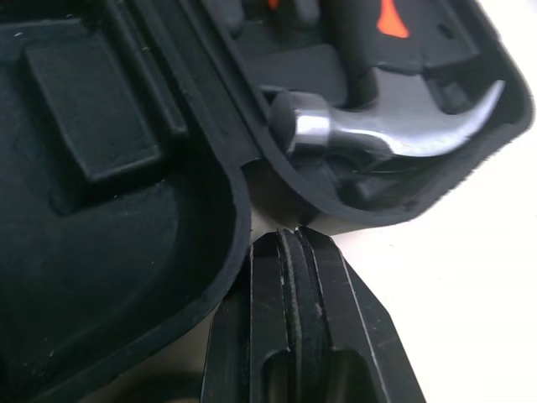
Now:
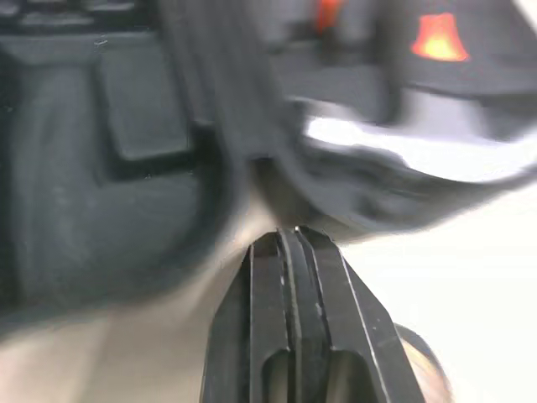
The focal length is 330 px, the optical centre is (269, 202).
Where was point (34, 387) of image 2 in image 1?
out of view
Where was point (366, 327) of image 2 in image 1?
on the gripper
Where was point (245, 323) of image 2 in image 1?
on the gripper
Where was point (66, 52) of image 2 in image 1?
out of view
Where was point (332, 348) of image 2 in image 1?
on the gripper
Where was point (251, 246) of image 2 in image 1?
on the gripper
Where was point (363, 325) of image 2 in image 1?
on the gripper
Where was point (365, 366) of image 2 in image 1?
on the gripper
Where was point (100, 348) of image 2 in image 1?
out of view
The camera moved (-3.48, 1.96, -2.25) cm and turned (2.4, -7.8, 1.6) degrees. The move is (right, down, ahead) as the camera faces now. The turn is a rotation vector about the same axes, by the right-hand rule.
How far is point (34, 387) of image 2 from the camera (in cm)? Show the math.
Same point in image 1: out of view, so can't triangulate
Depth by eye ~ 8.1 cm
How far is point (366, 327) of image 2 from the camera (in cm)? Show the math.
Same point in image 1: it moves with the camera, so can't triangulate
Depth by eye ~ 6.0 cm
